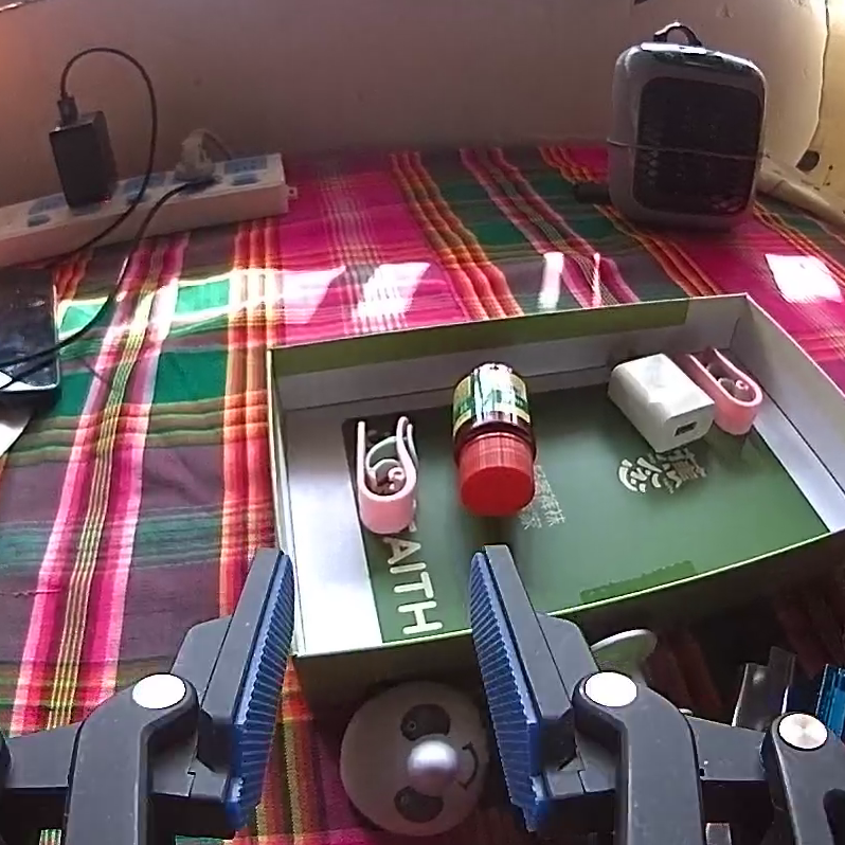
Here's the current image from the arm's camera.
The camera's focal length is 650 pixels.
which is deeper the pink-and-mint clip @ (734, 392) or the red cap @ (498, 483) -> The pink-and-mint clip.
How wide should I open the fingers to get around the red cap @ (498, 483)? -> 2.6 cm.
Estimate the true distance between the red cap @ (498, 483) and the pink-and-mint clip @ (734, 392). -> 13.7 cm.
